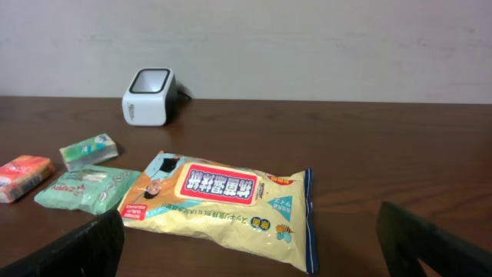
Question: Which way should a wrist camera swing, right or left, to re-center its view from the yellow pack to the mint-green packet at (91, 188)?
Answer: left

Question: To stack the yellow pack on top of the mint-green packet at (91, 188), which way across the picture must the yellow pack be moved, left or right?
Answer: left

